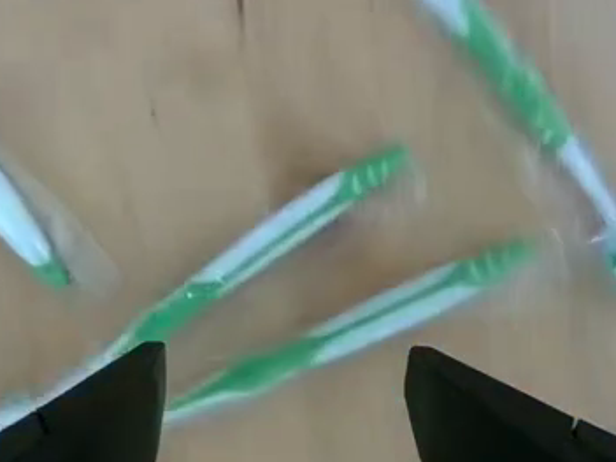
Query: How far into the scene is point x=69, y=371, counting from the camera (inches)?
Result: 7.6 inches
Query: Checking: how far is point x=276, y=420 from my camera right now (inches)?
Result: 7.9 inches
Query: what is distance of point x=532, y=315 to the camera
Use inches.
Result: 8.3 inches
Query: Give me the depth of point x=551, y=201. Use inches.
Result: 8.2 inches
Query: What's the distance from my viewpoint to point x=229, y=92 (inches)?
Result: 7.7 inches
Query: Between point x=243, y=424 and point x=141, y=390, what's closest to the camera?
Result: point x=141, y=390
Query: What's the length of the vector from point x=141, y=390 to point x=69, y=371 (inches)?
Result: 5.1 inches
